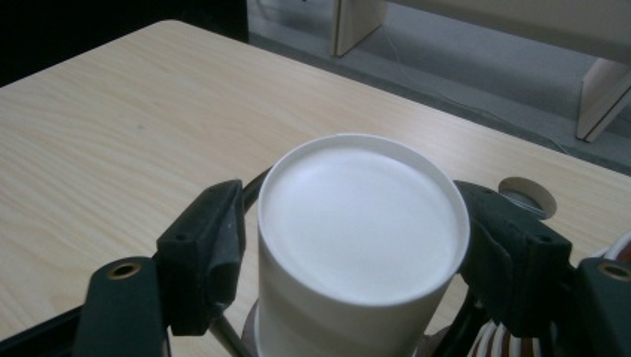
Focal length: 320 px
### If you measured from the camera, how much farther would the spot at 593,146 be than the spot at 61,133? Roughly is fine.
About 1005 millimetres further away.

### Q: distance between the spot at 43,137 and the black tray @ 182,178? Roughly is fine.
I can't find the black tray in this picture.

